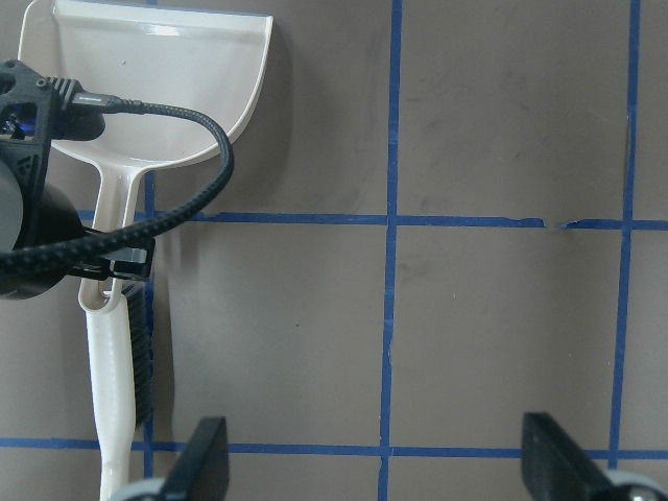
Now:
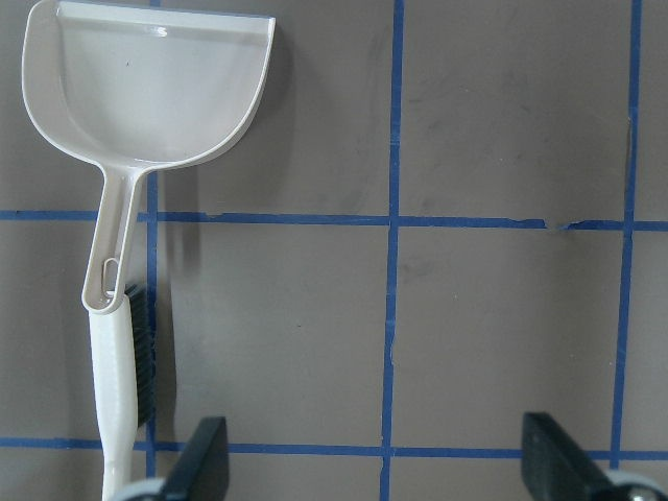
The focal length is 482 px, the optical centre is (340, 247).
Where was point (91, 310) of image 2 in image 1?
[88, 310]
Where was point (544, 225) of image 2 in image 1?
[542, 225]
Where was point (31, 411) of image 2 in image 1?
[29, 412]
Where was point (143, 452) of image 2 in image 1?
[141, 452]
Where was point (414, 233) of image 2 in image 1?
[413, 232]
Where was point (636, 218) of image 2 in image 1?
[635, 217]
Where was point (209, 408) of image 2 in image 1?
[207, 408]
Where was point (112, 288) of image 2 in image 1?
[109, 288]
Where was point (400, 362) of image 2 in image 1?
[398, 362]
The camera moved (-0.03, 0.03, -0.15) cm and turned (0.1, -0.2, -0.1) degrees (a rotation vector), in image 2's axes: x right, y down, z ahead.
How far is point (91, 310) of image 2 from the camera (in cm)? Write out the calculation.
Same point in image 1: (88, 310)
Lens distortion: small
With the camera's turn undone = (88, 310) rotated by (-0.1, 0.2, 0.1) degrees = (90, 310)
Shift in x = 90 - 91 = -1 px, too small to triangulate
Depth ~ 41.7 cm
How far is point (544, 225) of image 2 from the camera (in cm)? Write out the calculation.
Same point in image 1: (542, 225)
Lens distortion: small
With the camera's turn undone = (542, 225) rotated by (-0.1, 0.2, 0.1) degrees = (544, 226)
Shift in y = 226 - 225 = 1 px, too small to triangulate
Depth ~ 48.5 cm
